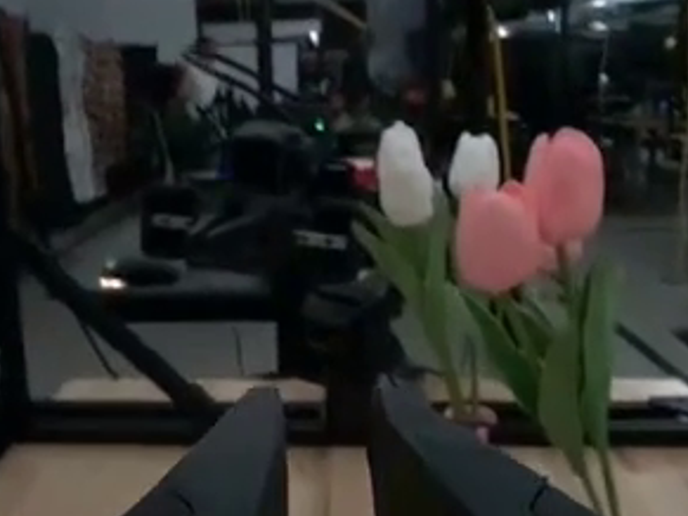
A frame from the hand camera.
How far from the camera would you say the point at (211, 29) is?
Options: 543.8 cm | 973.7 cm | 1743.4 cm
543.8 cm
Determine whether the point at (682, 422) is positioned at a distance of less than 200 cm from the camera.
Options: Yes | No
Yes
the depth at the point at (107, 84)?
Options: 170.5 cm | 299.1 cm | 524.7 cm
524.7 cm
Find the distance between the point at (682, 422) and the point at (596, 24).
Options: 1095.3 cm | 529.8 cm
529.8 cm
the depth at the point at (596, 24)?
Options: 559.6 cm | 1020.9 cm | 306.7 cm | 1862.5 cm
559.6 cm
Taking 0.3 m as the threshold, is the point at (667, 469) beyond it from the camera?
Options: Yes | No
Yes
